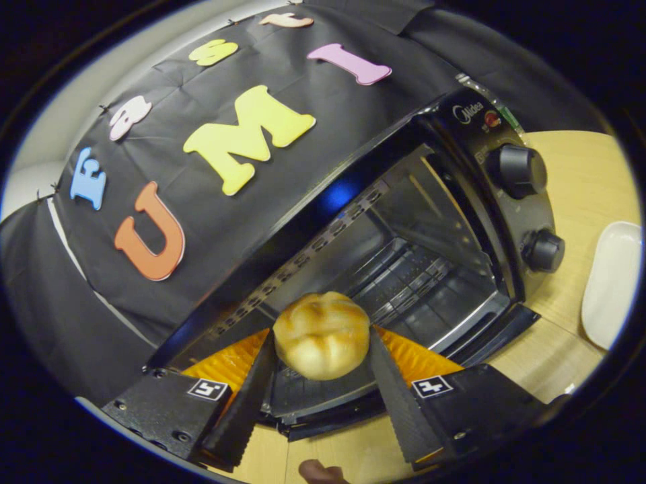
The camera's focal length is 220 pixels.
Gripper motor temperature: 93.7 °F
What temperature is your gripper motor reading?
93.7 °F
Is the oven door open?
Yes, the oven door is open.
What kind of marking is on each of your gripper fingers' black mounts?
Each one has a small square black-and-white marker tag.
camera to the black electric oven @ (465, 134) distance pls
Tell me briefly.
About 8.0 cm.
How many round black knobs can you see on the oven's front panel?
Two knobs.
